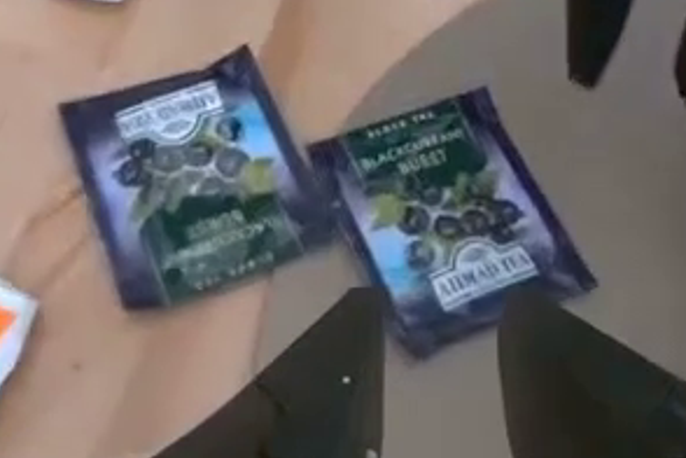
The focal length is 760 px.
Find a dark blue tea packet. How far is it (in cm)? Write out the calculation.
Position in the image: (449, 223)
Edge pixels: (362, 261), (530, 179)
Size in pixels = sqrt((530 - 362)^2 + (261 - 179)^2) = 187 px
Physical size: about 6.1 cm
Distance from the camera = focal length * physical size / size in pixels = 760 * 6.1 / 187 = 24.8 cm
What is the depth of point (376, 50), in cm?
26.6
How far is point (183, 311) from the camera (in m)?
0.22
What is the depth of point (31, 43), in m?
0.25
